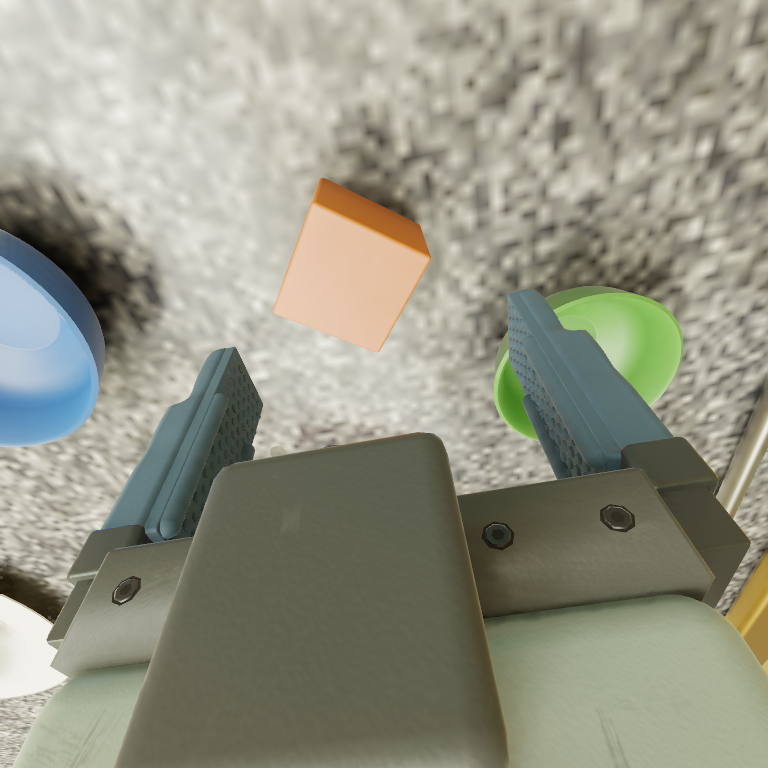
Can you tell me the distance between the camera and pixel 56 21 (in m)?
0.186

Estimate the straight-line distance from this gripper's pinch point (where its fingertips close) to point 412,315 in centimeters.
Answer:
12.7

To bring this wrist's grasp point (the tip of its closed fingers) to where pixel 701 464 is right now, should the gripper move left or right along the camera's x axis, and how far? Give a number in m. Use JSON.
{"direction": "right", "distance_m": 0.060}

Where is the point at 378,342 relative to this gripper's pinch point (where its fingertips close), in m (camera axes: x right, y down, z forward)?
(0.000, -0.011, 0.074)

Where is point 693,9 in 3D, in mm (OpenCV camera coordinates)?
(137, -166, 192)

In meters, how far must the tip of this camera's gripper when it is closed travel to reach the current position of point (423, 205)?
0.121

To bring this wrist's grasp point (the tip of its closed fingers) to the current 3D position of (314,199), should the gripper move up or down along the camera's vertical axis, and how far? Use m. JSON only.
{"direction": "up", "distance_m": 0.070}

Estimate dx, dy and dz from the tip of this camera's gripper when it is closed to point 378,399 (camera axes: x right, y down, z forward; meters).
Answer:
(-0.001, 0.023, 0.162)

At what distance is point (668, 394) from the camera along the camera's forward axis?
32.9cm

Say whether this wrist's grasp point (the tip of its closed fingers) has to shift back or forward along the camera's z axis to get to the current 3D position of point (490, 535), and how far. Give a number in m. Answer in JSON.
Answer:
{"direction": "back", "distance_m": 0.092}

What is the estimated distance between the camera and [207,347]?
0.287 meters

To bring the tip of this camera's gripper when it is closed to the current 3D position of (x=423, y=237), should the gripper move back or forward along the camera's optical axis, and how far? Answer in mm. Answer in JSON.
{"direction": "forward", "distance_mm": 67}

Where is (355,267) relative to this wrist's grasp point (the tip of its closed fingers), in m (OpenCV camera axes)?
(-0.011, -0.044, 0.048)

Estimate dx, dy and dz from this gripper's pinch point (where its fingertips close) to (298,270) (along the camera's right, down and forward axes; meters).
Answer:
(-0.038, -0.042, 0.048)

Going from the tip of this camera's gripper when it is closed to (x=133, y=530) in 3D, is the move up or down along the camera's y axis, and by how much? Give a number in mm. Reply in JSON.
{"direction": "down", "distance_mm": 43}

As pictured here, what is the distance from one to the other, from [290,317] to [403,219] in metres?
0.081

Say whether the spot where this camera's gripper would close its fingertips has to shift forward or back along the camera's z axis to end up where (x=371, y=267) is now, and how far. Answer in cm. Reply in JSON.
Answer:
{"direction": "forward", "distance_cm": 4.8}

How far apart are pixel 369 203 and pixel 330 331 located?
0.231 feet

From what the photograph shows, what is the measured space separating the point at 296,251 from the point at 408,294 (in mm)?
57

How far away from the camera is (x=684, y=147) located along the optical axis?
22.6cm
